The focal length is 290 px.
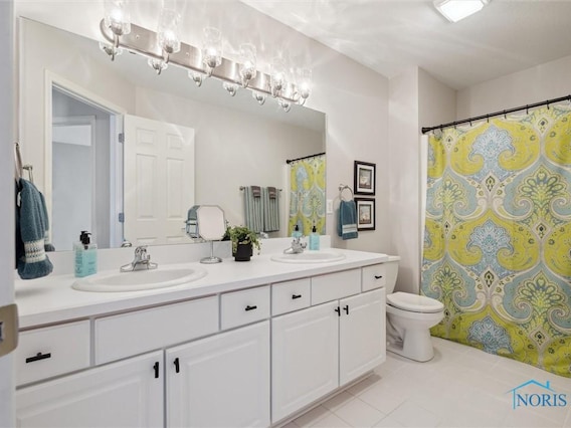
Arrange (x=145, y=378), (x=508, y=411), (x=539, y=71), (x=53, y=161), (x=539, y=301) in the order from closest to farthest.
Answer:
(x=145, y=378)
(x=53, y=161)
(x=508, y=411)
(x=539, y=301)
(x=539, y=71)

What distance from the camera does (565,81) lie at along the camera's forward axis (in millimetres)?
2419

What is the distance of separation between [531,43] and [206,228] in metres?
2.90

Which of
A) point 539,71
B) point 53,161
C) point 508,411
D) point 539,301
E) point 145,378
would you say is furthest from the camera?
point 539,71

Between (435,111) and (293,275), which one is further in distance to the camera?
(435,111)

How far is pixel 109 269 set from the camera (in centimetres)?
143

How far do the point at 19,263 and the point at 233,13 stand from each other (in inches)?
69.5

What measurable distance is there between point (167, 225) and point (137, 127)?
0.53m

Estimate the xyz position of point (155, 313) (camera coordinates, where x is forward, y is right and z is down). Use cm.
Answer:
(106, -46, 36)

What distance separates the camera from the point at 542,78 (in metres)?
2.55

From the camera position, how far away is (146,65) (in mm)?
1560

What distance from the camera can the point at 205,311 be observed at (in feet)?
3.81

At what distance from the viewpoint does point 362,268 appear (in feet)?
5.82

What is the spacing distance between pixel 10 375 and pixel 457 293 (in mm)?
2831

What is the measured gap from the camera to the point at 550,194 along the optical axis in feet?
6.51

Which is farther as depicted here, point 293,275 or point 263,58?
point 263,58

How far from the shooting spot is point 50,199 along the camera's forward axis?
1.33 meters

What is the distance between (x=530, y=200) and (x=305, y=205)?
167cm

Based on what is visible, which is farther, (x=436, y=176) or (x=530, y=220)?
(x=436, y=176)

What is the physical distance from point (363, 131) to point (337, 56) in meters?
0.66

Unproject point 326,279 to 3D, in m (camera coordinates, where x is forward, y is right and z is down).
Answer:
(1.58, 0.23, 0.36)

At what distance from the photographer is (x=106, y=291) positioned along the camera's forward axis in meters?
1.04

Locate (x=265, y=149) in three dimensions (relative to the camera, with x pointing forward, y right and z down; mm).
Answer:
(2007, -130, -447)
